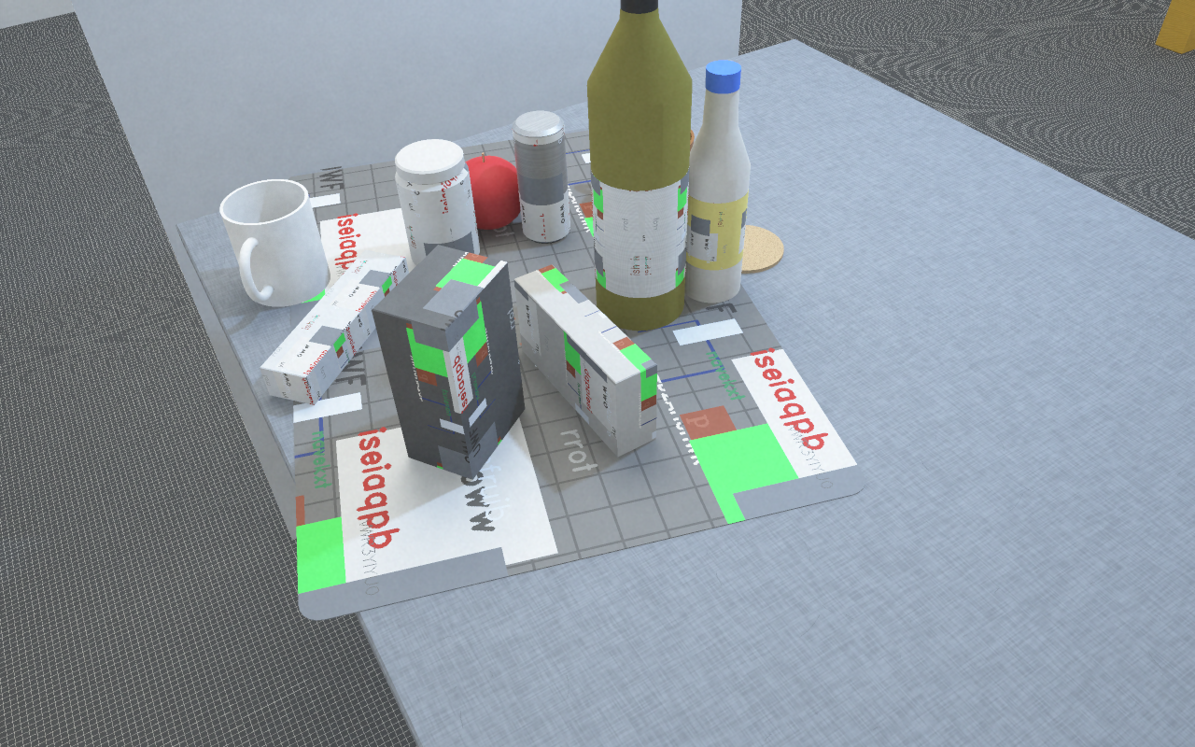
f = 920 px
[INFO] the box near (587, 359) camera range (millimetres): 745
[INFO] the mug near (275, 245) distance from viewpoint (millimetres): 895
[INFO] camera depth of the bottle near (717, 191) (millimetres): 838
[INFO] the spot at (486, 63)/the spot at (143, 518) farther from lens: spot at (143, 518)
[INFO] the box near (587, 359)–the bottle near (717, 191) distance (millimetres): 214
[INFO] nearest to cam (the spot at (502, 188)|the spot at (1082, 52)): spot at (502, 188)
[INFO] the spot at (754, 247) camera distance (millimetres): 984
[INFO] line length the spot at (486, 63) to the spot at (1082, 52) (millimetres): 2545
